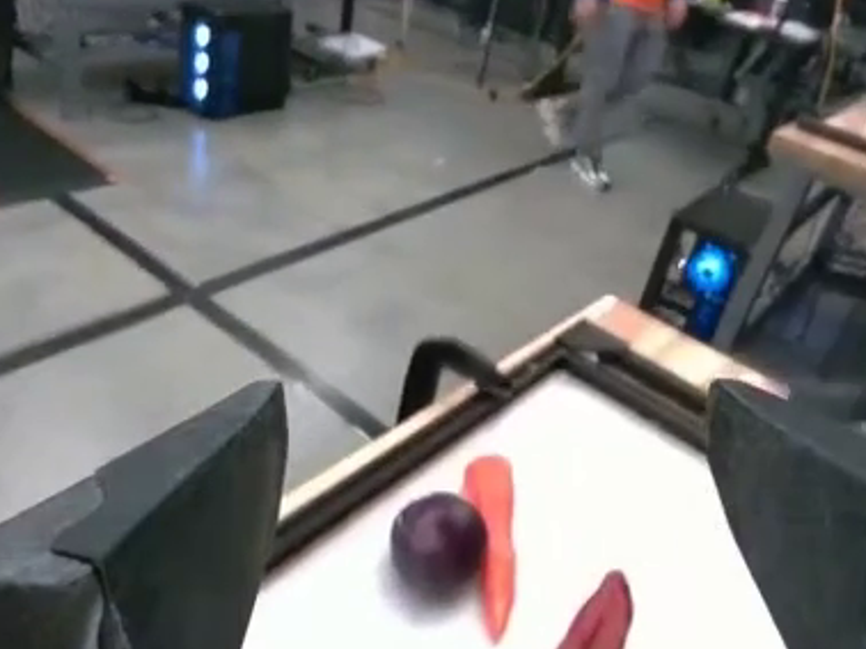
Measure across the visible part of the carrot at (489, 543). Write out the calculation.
Actual size ≈ 13.6 cm
Opposite edges: (487, 457), (492, 638)
Size in the image = sqrt((492 - 487)^2 + (638 - 457)^2) = 181 px
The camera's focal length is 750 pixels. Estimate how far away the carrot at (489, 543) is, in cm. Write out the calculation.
Depth = focal length * actual size / size in the image = 750 * 13.6 / 181 = 56.4 cm
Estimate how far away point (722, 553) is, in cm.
59.5
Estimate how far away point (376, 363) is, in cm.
214.9
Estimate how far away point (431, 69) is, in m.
4.977
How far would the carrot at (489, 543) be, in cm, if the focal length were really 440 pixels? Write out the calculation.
Depth = focal length * actual size / size in the image = 440 * 13.6 / 181 = 33.1 cm
